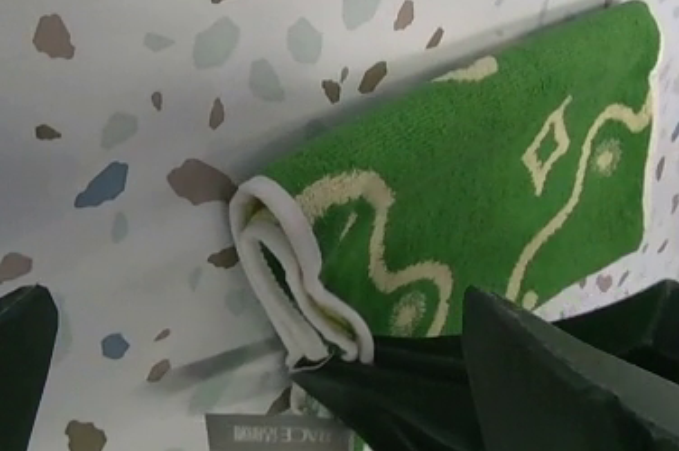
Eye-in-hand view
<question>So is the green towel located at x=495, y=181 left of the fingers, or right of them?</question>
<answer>Looks like right.</answer>
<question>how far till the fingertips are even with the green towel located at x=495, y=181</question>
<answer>The green towel located at x=495, y=181: 10.3 centimeters.</answer>
